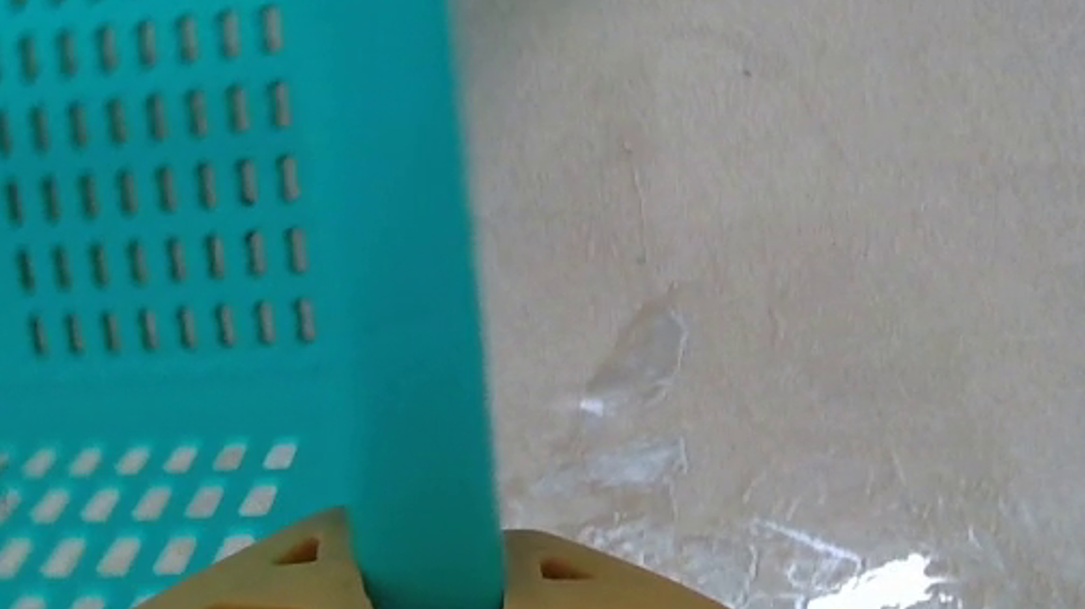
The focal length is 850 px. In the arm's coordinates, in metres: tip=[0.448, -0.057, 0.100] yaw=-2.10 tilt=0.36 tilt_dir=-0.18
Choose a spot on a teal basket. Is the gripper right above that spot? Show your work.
Teal basket: pixel (119, 295)
Going straight down, the gripper lands at: (448, 563)
Error right in the image ≈ -0.073 m
Error up in the image ≈ 0.018 m
Image right, in the arm's axes = (cos(yaw), sin(yaw)) = (cos(-2.10), sin(-2.10)) = (-0.505, -0.863)
Image up, in the arm's axes = (-sin(yaw), cos(yaw)) = (0.863, -0.505)
Move = error right * image right + error up * image up = -0.073 * (-0.505, -0.863) + 0.018 * (0.863, -0.505) = (0.052, 0.054) m
New position = tip + move = (0.448, -0.057) + (0.052, 0.054) = (0.500, -0.003) m
Distance to move = sqrt(0.052^2 + 0.054^2) = 0.075 m
Lined up (within 0.02 m)? 0.075 >= 0.02, so no
